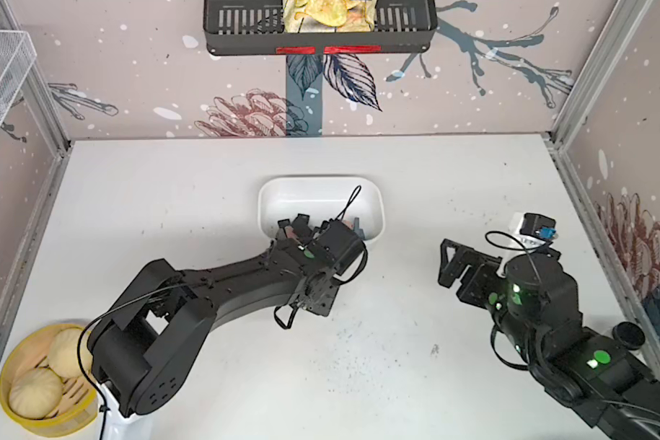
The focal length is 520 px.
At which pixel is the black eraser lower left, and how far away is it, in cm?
(302, 225), 103.5 cm
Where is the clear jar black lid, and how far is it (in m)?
(629, 334), 0.812 m
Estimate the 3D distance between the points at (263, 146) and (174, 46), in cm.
31.9
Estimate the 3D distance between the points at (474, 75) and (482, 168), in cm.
21.0
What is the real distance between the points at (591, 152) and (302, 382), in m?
0.83
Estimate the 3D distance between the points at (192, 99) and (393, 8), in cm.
49.7
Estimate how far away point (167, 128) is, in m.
1.26
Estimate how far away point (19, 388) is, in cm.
79.9
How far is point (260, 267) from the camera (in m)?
0.63
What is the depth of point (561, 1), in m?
1.05
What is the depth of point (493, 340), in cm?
68.5
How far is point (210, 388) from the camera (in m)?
0.87
